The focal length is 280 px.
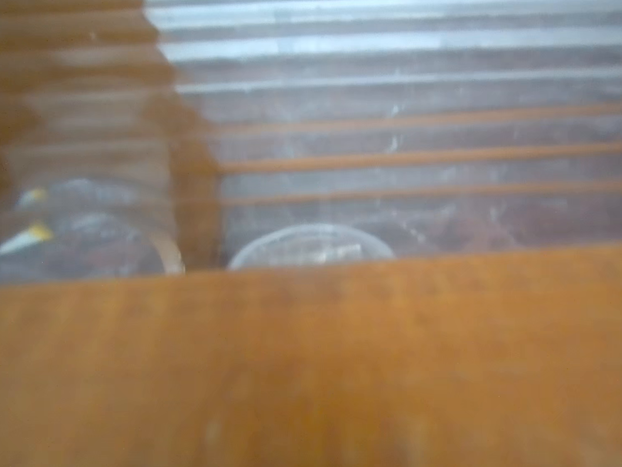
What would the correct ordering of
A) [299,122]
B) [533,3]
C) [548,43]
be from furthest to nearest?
[533,3] → [548,43] → [299,122]

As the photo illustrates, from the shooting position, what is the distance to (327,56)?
27.4 cm

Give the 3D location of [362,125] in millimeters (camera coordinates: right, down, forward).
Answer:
(45, -87, 238)

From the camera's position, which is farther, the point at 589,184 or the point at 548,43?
the point at 548,43

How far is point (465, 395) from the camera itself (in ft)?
0.217

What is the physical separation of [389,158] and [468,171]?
0.062 metres

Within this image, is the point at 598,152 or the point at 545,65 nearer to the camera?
the point at 598,152

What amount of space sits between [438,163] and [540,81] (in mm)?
138

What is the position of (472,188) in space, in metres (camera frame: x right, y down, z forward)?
(0.124, -0.033, 0.209)

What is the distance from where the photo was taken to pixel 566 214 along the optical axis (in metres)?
0.195

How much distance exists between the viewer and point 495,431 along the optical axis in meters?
0.062

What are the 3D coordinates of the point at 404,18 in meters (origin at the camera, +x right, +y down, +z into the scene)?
(0.100, -0.213, 0.291)

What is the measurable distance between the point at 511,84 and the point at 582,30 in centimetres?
11.5

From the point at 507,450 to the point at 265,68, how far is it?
0.300 m

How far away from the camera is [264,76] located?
0.268 m

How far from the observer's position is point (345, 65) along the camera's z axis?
0.881 feet

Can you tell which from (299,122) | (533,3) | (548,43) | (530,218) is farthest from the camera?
(533,3)

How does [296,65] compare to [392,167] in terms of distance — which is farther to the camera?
[296,65]

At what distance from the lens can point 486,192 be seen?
206mm

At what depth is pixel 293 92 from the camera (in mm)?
258

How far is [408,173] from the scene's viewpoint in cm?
21.7

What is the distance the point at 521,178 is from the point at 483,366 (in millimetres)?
197
